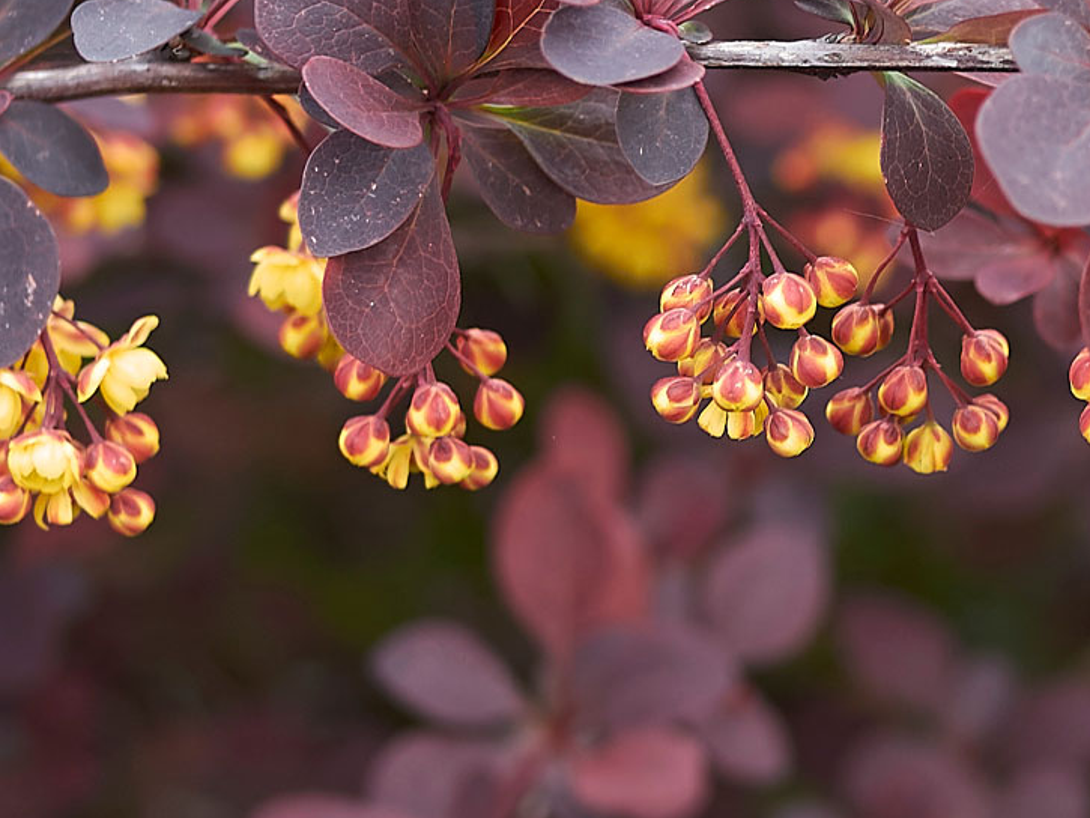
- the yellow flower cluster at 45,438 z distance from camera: 0.21 meters
